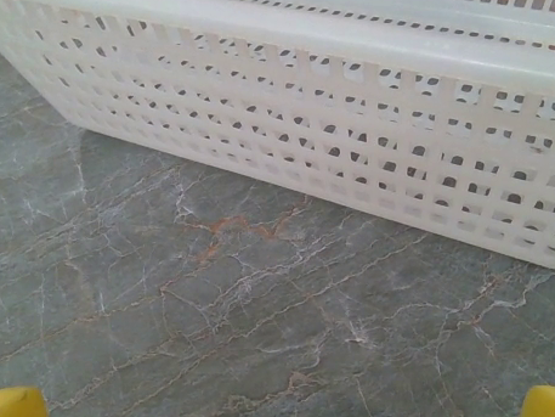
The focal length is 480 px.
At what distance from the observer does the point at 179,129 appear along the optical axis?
0.718 feet

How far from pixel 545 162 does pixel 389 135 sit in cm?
4.6

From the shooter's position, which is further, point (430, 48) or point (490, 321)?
point (490, 321)

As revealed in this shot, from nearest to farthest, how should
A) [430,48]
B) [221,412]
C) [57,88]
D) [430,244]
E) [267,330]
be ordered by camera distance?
[430,48]
[221,412]
[267,330]
[430,244]
[57,88]

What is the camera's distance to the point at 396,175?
174mm

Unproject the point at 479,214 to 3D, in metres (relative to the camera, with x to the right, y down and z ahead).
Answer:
(0.074, 0.002, 0.172)

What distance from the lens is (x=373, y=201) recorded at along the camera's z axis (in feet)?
0.649

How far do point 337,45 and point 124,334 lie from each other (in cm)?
13.5

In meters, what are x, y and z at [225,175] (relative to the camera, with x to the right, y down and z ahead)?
(-0.027, -0.017, 0.244)

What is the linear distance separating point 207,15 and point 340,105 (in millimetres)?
49

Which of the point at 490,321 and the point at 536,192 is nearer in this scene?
the point at 536,192

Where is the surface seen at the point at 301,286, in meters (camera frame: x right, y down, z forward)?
(0.010, 0.032, 0.194)

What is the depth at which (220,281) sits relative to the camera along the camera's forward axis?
0.199 metres

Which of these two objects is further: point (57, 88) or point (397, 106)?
point (57, 88)

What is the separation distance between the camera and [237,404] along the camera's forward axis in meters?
0.162

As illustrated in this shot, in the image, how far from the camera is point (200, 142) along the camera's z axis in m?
0.222

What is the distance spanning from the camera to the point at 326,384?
0.165 metres

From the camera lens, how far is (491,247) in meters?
0.185

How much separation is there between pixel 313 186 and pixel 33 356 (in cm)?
13.3

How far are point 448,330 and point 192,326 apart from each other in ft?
0.322

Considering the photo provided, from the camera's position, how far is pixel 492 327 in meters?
0.174

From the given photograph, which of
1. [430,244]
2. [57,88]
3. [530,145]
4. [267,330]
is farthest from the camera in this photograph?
[57,88]
